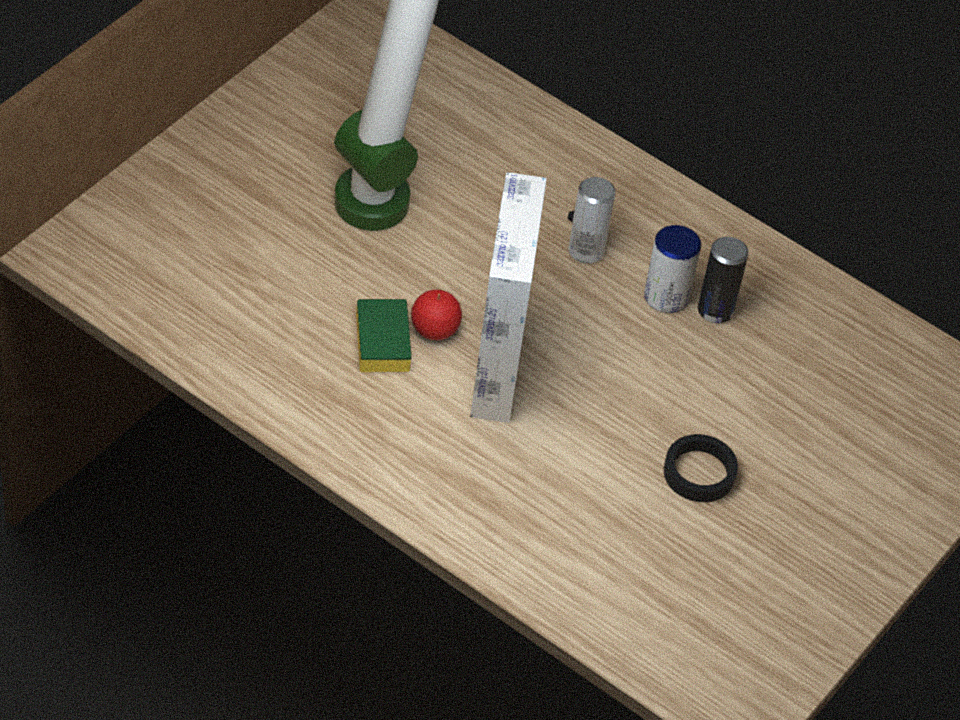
In this image, is the can at (591, 220) over 5 meters away from the camera?
Answer:
No.
What is the Euclidean distance between the box at (507, 296) and the point at (829, 592) in m?
Answer:
Roughly 0.58 meters.
How far does the camera sit from the point at (488, 409) in m?
Answer:
Roughly 3.60 meters.
